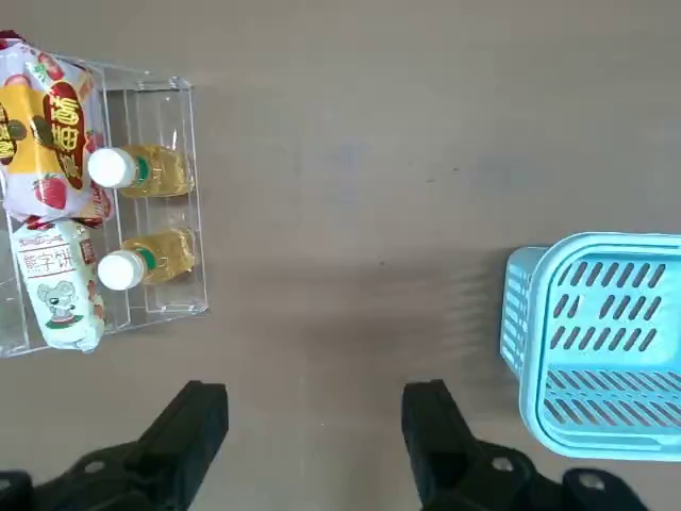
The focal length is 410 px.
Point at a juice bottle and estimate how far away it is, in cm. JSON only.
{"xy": [147, 260], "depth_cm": 45.3}
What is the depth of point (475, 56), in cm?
53.5
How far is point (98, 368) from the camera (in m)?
0.608
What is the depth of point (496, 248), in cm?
57.3
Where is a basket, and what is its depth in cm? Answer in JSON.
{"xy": [592, 313], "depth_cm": 58.4}
